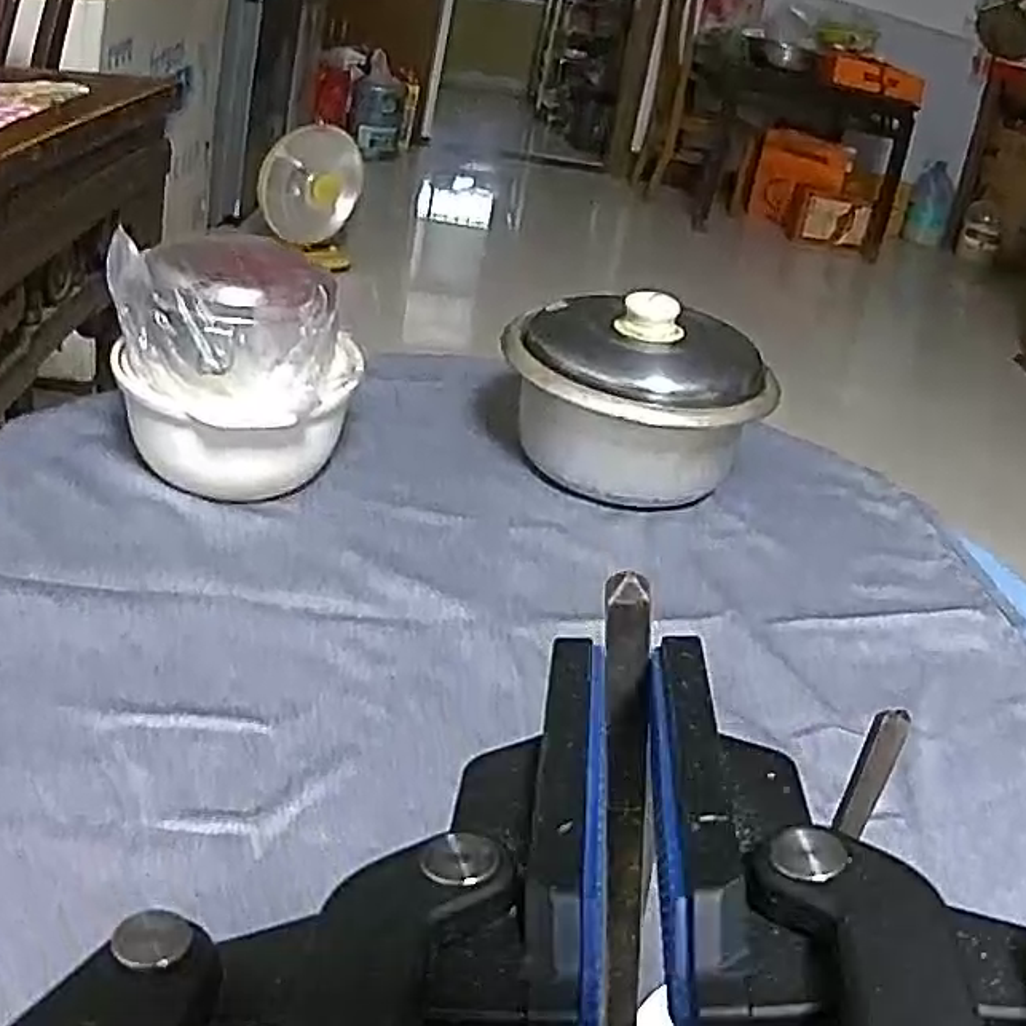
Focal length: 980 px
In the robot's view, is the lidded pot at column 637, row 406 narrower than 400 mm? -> yes
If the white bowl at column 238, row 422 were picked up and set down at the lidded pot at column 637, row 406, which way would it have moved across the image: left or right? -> right
